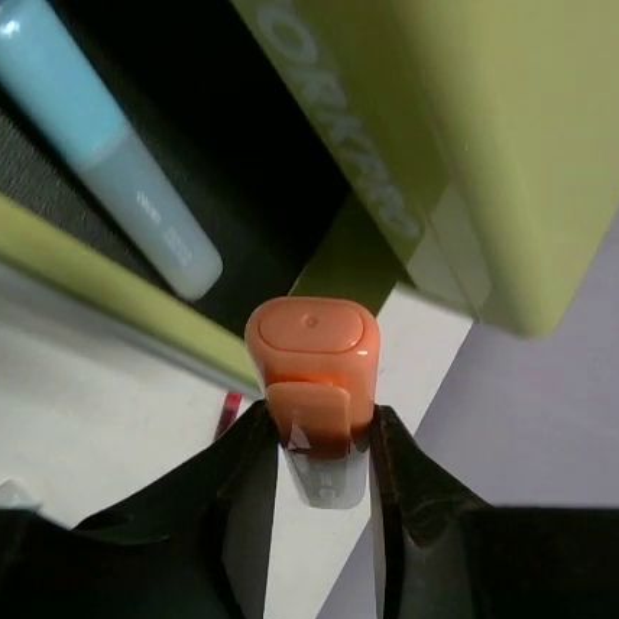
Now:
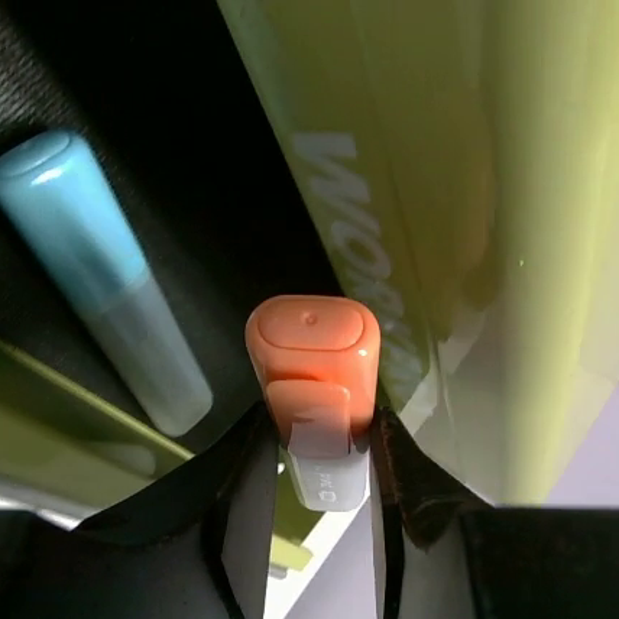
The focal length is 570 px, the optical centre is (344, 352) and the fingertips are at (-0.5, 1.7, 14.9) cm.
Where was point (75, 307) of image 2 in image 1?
[66, 159]
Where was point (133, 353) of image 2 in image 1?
[131, 208]
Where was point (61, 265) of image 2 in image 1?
[44, 115]
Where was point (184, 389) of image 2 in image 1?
[189, 249]
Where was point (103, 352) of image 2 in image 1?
[101, 206]
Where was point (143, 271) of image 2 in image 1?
[123, 123]
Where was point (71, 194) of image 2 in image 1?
[36, 43]
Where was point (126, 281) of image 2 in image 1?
[108, 132]
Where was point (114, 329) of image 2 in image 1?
[107, 182]
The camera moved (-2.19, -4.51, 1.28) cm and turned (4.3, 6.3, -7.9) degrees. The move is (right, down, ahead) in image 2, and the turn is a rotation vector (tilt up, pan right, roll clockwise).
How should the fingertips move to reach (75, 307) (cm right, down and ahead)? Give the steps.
Match in image 1: (66, 159)
Lens distortion: small
Without the rotation = (66, 159) rotated by (-4.3, -6.3, 7.9) degrees = (20, 154)
Shift in y = 154 - 307 = -153 px
Pixels from centre = 154 - 352 = -198 px
Depth = (focal length · move down - pixels from centre · move ahead) / shift = (570 · (-4.51) - (-198) · 1.28) / (-153) = (-2570.7 - (-253.44)) / (-153) = -2317.26 / (-153) = 15.1 cm
Right of the camera = (x - centre x) · depth / focal length = (75 - 344) · 15.1 / 570 = -7.1 cm
Down from the camera = (y - centre y) · depth / focal length = (307 - 352) · 15.1 / 570 = -1.2 cm
From the fingertips = (right, down, depth) - fingertips = (-7.1, -1.2, 15.1) - (-0.5, 1.7, 14.9) = (-6.6, -2.9, 0.2) cm
Between the fingers? no
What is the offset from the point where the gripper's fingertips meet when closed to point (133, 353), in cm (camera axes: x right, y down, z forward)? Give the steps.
Match in image 1: (131, 208)
Lens distortion: small
Without the rotation = (131, 208) rotated by (-4.3, -6.3, 7.9) degrees = (81, 214)
Shift in y = 214 - 353 = -139 px
Pixels from centre = 214 - 352 = -138 px
Depth = (focal length · move down - pixels from centre · move ahead) / shift = (570 · (-4.51) - (-138) · 1.28) / (-139) = (-2570.7 - (-176.64)) / (-139) = -2394.06 / (-139) = 17.2 cm
Right of the camera = (x - centre x) · depth / focal length = (133 - 344) · 17.2 / 570 = -6.4 cm
Down from the camera = (y - centre y) · depth / focal length = (353 - 352) · 17.2 / 570 = 0.0 cm
From the fingertips = (right, down, depth) - fingertips = (-6.4, 0.0, 17.2) - (-0.5, 1.7, 14.9) = (-5.9, -1.7, 2.3) cm
Between the fingers? no
